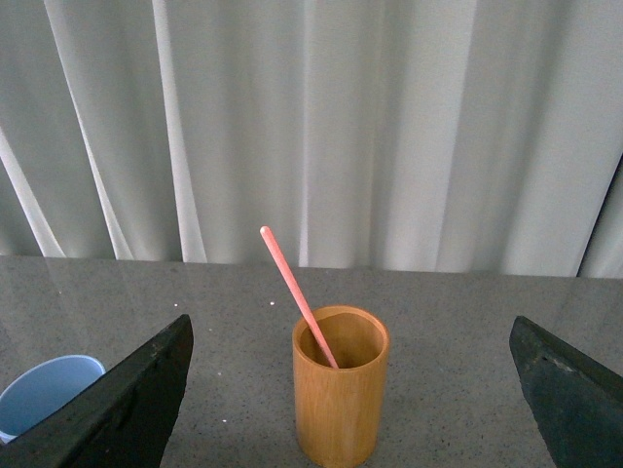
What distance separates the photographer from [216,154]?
55.7 centimetres

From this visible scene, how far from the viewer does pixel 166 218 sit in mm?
655

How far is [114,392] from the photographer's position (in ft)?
0.232

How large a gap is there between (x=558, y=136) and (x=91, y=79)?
24.99 inches

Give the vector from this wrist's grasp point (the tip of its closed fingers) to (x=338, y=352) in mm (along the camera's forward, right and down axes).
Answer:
(276, 17, 87)

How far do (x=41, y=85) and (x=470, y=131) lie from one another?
60.3 centimetres

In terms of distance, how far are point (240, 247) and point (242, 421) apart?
311 mm

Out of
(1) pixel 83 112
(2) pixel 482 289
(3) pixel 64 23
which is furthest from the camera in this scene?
(2) pixel 482 289

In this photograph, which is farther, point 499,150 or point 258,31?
point 499,150

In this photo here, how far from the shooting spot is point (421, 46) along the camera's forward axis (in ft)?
1.569

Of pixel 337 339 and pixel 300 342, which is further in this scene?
pixel 337 339

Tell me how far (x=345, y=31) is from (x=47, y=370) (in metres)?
0.473

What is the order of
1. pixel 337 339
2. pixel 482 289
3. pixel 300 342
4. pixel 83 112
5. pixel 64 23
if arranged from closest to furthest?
pixel 300 342
pixel 337 339
pixel 64 23
pixel 83 112
pixel 482 289

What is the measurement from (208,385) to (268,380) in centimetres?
6.8

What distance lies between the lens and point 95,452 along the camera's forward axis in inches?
2.48

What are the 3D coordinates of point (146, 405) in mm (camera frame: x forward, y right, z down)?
(77, -33, 33)

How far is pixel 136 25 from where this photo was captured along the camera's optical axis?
51.0cm

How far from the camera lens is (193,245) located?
64.5 centimetres

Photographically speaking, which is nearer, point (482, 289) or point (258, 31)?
point (258, 31)

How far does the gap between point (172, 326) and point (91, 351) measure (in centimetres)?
48.6

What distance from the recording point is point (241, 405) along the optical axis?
1.372ft

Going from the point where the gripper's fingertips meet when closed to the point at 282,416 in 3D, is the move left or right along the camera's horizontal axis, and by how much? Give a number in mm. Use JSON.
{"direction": "left", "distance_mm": 39}

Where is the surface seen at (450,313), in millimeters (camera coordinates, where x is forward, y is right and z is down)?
(547, 195, 105)

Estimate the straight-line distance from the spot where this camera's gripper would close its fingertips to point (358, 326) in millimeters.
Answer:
267

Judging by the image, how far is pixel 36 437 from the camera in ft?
0.200

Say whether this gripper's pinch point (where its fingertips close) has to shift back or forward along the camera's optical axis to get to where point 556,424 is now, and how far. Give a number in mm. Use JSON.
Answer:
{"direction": "back", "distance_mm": 17}

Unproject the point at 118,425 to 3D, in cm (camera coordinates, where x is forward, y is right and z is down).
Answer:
(6.9, -3.5, 3.3)
